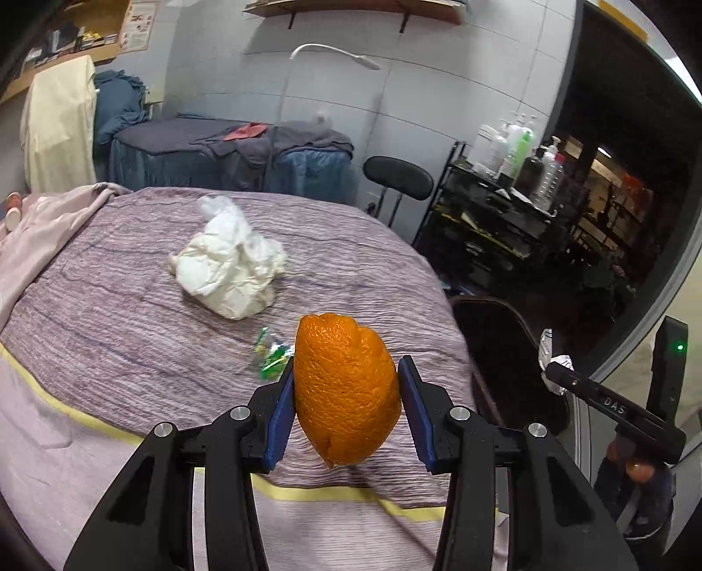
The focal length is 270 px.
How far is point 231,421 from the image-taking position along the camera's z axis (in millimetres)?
69

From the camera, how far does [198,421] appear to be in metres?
0.17

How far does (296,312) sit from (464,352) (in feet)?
0.66

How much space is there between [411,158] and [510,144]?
21.72 inches

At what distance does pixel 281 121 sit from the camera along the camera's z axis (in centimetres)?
128.8

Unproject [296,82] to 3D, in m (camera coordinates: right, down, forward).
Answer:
(-0.308, -1.168, 1.125)

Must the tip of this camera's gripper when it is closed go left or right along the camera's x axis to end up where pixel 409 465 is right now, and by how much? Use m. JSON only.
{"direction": "right", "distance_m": 0.042}

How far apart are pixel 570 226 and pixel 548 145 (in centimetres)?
223.7

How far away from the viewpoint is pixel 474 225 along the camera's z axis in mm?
677

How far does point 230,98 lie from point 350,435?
205.5cm

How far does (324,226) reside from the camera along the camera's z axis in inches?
15.50

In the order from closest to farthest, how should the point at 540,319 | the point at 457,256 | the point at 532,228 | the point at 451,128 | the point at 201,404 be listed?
1. the point at 201,404
2. the point at 532,228
3. the point at 457,256
4. the point at 451,128
5. the point at 540,319

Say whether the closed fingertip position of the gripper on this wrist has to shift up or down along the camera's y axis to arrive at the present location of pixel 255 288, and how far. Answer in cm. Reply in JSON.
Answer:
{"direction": "up", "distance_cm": 4.1}

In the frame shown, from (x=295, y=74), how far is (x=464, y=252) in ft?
4.33

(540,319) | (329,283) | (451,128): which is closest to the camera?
(329,283)

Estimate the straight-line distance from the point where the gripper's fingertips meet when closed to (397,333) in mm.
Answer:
155

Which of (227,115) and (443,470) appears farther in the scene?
(227,115)

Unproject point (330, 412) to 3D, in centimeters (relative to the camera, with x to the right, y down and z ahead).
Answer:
(-0.8, 4.3, 9.2)

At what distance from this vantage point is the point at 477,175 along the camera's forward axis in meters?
0.62

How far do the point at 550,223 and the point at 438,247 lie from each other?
0.36 metres

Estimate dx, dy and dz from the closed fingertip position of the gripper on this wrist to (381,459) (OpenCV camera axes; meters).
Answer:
(0.021, 0.085, 0.038)

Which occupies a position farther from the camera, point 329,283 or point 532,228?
point 532,228

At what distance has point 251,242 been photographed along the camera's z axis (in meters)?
0.29

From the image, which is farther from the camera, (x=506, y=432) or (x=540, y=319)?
(x=540, y=319)

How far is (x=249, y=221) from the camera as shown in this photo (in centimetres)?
38.3

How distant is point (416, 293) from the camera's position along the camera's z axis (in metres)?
0.32

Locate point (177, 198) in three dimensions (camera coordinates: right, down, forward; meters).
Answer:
(-0.336, -0.185, 0.414)
